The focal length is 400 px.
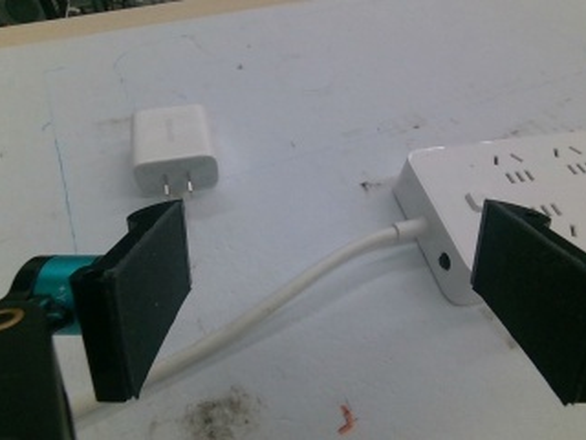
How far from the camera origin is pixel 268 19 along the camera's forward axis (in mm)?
381

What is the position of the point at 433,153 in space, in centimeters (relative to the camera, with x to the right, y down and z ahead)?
(8.2, -3.9, 23.0)

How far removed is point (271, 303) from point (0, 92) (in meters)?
0.262

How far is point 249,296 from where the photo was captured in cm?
20.1

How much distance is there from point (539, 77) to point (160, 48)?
0.330 metres

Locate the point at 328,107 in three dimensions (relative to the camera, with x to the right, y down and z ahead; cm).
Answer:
(2.7, -8.5, 30.0)

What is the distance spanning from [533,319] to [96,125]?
0.922 ft

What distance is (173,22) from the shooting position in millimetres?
367

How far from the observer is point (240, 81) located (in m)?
0.315

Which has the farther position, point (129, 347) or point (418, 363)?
point (418, 363)

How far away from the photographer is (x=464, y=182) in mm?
218

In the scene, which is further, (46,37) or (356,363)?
(46,37)

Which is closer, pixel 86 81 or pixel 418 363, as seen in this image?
pixel 418 363

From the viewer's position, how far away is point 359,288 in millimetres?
207

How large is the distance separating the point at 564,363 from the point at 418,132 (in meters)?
0.237

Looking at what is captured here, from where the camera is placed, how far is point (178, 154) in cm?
22.0

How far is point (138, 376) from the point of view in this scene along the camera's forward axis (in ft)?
0.244

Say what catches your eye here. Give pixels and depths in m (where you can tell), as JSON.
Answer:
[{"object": "plug", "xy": [169, 149], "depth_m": 0.222}, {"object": "cord", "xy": [293, 286]}]
